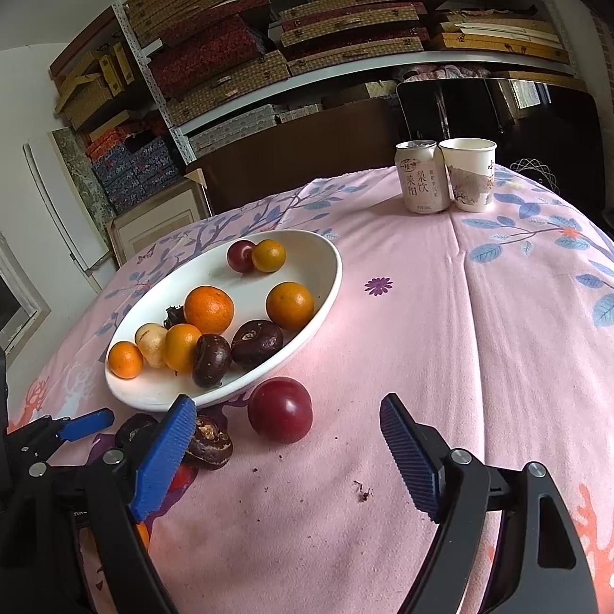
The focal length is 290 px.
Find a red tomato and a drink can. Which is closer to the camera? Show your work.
Red tomato: at (280, 414), depth: about 15.5 cm
Drink can: at (419, 160), depth: about 27.7 cm
Compare the depths: 15.5 < 27.7
Answer: red tomato
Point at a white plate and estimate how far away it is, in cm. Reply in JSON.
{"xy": [314, 265], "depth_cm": 28.3}
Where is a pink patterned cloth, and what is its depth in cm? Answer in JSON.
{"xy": [516, 333], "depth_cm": 15.4}
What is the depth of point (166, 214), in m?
1.188
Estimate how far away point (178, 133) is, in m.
1.011
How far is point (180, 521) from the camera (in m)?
0.146
